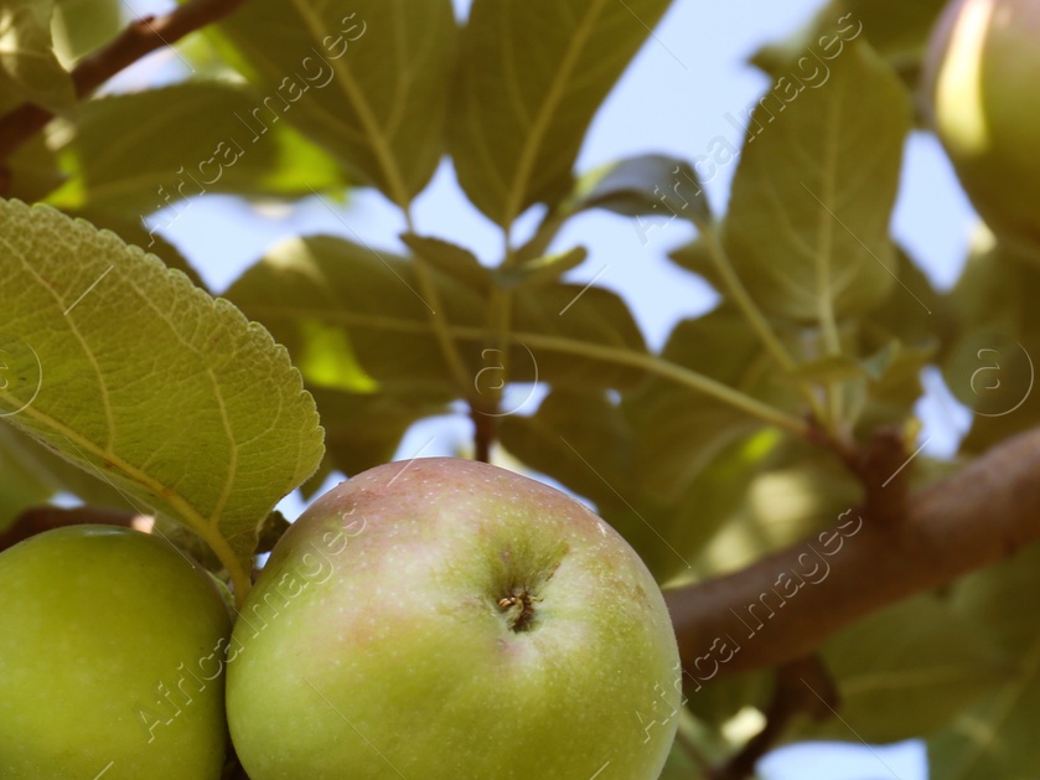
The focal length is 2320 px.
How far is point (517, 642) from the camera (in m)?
0.355
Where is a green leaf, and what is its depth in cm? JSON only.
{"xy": [74, 345], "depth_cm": 35.7}
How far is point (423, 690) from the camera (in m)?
0.352
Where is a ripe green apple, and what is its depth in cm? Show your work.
Position in the image: (455, 680)
Opposite edges: (248, 600), (665, 755)
Apparent size = √((665 − 248)² + (755 − 600)²) = 445 px
Real size ≈ 6.9 cm
Distance = focal length × real size ÷ apparent size = 2320 × 6.9 ÷ 445 = 36.0 cm
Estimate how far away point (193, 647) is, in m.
0.381
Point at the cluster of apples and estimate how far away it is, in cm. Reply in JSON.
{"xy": [353, 749], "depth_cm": 35.3}
